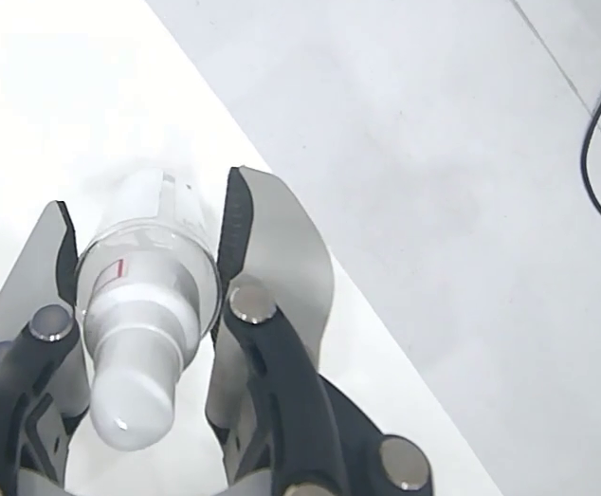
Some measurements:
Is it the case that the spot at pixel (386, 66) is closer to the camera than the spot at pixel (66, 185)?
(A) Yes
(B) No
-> (B)
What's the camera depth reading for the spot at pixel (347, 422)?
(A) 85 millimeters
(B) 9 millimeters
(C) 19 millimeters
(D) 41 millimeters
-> (A)
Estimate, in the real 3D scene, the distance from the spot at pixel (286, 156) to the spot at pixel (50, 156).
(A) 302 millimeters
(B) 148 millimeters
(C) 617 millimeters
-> (C)
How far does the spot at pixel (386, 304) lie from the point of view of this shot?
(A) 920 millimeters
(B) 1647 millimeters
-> (A)
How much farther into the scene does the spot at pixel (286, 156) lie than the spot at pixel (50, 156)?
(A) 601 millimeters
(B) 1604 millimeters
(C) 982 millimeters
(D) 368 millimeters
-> (A)
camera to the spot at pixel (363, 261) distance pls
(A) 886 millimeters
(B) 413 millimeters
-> (A)
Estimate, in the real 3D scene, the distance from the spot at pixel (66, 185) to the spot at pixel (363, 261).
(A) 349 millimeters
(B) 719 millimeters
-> (B)
